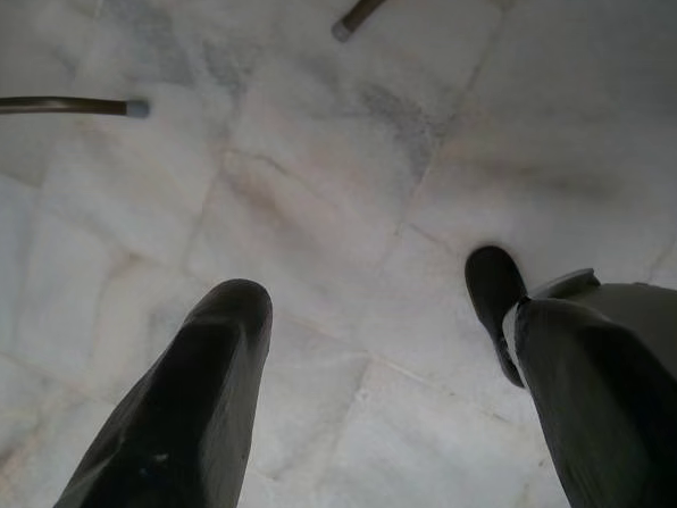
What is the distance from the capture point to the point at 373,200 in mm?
647

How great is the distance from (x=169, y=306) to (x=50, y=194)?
0.284 metres

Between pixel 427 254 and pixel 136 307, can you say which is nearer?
pixel 427 254

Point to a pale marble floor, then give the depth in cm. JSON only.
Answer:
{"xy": [326, 158], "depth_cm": 65.7}

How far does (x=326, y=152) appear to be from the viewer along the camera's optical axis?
656mm

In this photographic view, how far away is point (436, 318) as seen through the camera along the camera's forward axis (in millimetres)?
641

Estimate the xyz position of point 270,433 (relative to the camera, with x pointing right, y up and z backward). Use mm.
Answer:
(-104, -276, -705)

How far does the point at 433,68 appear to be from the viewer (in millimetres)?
617

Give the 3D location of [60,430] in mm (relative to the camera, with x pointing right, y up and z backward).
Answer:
(-480, -305, -798)

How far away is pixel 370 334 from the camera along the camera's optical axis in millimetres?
662

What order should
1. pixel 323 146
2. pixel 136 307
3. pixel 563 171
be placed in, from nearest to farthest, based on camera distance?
pixel 563 171, pixel 323 146, pixel 136 307

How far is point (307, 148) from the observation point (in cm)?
66.1

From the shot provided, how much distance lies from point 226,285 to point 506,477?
0.679 metres

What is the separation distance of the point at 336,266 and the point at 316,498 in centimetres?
35.9

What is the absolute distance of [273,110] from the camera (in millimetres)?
667

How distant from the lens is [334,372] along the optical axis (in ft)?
2.223

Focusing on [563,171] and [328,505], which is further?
[328,505]

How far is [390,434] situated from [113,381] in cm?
46.2
